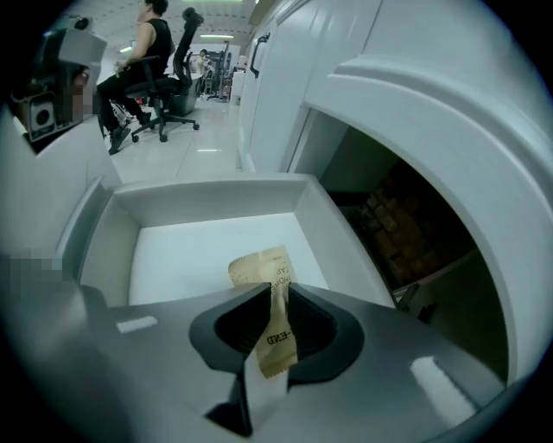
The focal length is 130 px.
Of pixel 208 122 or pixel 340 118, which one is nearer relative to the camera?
pixel 340 118

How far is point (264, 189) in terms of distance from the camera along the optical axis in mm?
137

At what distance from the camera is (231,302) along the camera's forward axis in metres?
0.064

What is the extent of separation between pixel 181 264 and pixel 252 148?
307mm

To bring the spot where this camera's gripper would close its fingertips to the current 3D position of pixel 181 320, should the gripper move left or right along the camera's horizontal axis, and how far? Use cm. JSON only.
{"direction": "left", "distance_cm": 3.2}

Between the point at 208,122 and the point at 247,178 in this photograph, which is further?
the point at 208,122

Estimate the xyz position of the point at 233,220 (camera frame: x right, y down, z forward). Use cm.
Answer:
(-5.1, 0.0, 14.7)

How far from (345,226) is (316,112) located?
0.110 metres

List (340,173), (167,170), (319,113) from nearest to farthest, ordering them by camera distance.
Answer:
(319,113), (340,173), (167,170)

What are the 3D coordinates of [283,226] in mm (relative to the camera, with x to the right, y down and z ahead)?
(7, 7, 159)

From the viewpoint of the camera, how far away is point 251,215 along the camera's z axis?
15.4 cm

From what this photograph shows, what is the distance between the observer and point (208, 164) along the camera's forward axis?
621mm

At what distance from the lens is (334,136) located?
0.400ft

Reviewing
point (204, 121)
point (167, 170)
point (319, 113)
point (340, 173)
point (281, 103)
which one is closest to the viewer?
point (319, 113)

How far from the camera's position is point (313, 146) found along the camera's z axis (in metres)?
0.129

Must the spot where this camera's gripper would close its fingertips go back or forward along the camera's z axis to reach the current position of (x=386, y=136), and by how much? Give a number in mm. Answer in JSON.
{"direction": "back", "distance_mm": 62}

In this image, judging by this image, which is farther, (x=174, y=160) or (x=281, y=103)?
(x=174, y=160)

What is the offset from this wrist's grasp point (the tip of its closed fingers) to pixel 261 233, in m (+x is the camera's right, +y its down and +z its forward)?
(-0.012, -0.039, 0.040)

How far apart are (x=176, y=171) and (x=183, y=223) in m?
0.643

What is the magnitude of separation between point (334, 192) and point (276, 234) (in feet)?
0.423

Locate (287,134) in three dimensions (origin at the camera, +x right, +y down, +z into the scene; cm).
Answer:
(1.1, -9.8, 13.3)

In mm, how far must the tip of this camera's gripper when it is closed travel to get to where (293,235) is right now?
65

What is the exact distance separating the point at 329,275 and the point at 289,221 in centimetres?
7.9

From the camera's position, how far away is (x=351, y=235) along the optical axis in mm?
107

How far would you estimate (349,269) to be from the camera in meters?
0.106

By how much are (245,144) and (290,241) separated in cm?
39.4

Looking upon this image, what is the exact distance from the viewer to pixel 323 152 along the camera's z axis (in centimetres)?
13.6
